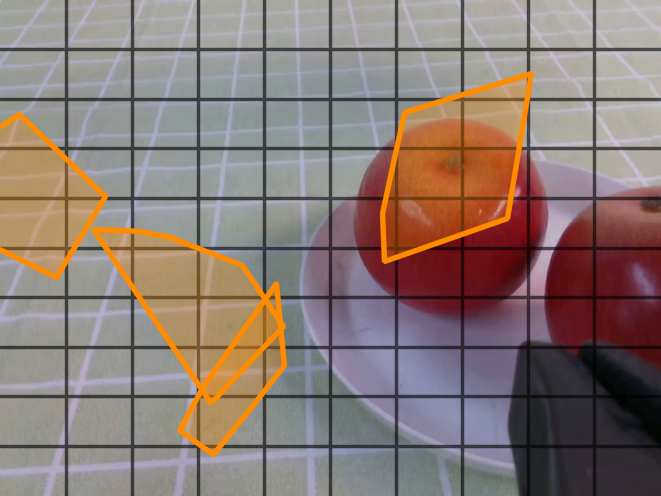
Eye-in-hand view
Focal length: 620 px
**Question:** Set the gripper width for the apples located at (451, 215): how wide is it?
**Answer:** 7.5 centimeters

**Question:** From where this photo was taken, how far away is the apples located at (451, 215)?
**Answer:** 23.2 centimeters

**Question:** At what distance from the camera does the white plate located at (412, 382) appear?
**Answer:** 25.6 centimeters

